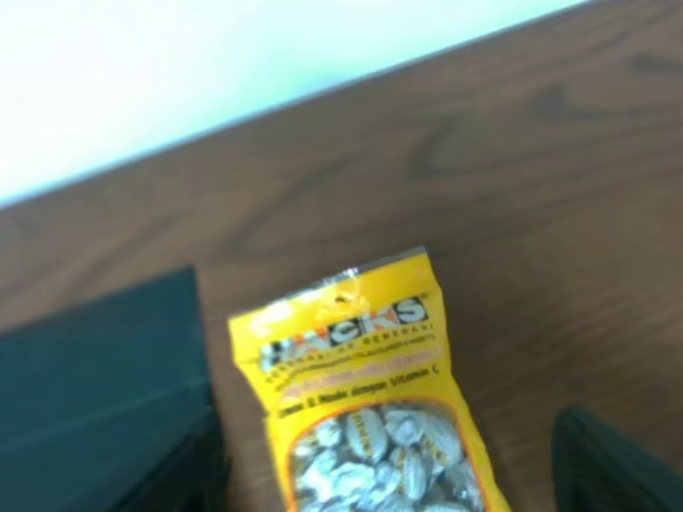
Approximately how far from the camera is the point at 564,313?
0.26 metres

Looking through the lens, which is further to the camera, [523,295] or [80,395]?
[80,395]

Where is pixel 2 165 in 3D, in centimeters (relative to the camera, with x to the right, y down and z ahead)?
(-24.2, -6.5, 38.1)

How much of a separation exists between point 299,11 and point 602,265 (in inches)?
10.19

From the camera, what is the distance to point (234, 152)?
0.37 metres

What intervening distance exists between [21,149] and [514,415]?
37.3cm

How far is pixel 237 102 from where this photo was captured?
0.39 meters

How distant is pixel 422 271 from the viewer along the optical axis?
27.4 centimetres

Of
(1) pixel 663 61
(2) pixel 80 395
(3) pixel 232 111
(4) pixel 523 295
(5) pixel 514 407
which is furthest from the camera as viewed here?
(3) pixel 232 111

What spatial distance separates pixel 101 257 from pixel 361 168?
7.16 inches

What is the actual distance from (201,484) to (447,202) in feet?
0.83

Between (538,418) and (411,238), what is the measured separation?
0.403 feet

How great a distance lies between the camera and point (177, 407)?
0.924 feet

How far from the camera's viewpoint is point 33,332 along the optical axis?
0.33m

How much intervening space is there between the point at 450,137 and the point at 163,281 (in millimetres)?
207

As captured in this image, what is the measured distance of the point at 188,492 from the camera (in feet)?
0.27

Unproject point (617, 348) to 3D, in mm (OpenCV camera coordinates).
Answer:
(141, 47, 248)

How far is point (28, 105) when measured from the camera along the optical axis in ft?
1.17

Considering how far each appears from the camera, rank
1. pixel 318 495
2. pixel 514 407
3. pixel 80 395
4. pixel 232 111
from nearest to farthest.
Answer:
pixel 318 495 → pixel 514 407 → pixel 80 395 → pixel 232 111

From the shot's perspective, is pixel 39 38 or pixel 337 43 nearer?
pixel 39 38

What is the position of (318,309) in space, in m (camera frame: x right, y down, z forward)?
(-0.011, 0.029, 0.274)

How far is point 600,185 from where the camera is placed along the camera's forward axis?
294mm

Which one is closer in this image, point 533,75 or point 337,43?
point 533,75
